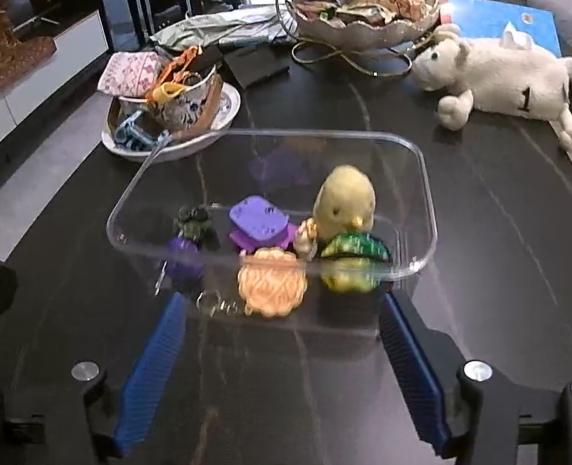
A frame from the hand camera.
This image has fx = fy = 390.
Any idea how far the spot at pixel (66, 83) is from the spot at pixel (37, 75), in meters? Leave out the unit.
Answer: 0.190
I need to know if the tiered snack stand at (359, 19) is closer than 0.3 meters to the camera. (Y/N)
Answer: N
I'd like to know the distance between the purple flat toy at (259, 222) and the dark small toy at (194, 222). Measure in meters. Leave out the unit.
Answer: 0.069
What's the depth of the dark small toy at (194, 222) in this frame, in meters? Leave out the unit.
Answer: 0.368
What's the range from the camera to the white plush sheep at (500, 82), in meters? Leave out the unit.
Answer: 0.461
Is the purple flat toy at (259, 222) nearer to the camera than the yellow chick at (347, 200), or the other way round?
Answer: yellow chick
